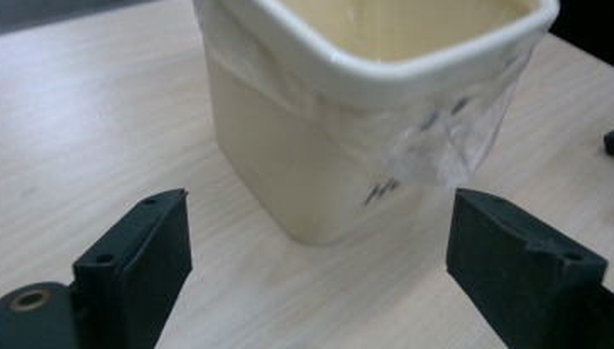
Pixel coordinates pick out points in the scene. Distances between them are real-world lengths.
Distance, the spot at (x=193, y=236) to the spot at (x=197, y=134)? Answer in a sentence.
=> The straight-line distance between the spot at (x=193, y=236) and the spot at (x=197, y=134) is 9.6 cm.
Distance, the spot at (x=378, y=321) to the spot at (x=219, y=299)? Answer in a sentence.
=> The straight-line distance between the spot at (x=378, y=321) and the spot at (x=219, y=299) is 10.0 cm.
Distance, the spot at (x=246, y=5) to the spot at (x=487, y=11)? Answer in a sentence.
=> The straight-line distance between the spot at (x=246, y=5) and the spot at (x=487, y=11) is 15.4 cm.
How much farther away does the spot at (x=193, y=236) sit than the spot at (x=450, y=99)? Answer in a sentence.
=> Behind the spot at (x=450, y=99), at a greater camera distance, sits the spot at (x=193, y=236), by 6.9 cm.
